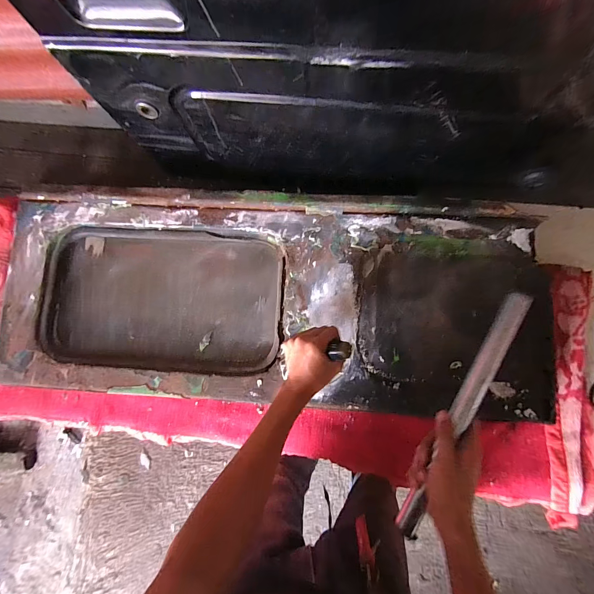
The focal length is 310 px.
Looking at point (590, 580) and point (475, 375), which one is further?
point (590, 580)

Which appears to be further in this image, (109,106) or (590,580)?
(590,580)

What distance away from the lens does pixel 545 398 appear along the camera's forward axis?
0.51 metres

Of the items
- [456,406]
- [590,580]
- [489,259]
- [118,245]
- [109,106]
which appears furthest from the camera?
[590,580]

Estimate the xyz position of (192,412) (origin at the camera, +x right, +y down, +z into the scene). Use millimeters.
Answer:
(-203, 225, 600)

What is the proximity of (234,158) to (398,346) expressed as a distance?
0.46m

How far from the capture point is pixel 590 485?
1.780 feet

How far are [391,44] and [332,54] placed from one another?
0.46 metres

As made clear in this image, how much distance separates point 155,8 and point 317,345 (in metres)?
0.44

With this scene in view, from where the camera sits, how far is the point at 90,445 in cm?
122.5

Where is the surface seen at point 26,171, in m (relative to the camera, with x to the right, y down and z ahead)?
(-0.628, -0.292, 0.713)

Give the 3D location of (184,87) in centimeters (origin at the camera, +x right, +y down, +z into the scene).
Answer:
(-15.7, -29.2, 42.7)

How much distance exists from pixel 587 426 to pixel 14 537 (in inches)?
78.91

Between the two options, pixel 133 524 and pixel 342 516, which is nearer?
pixel 342 516

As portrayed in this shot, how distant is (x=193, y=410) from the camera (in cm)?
60.0

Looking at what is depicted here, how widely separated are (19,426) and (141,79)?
5.323 feet

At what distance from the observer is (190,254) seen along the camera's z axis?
23.35 inches

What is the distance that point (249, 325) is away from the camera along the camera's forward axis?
1.894ft

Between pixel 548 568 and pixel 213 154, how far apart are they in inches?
67.05

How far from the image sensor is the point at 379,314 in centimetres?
55.2

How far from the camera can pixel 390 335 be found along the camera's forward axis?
1.790 ft

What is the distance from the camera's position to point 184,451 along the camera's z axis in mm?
1217

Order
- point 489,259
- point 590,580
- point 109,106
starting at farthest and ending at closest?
point 590,580
point 489,259
point 109,106
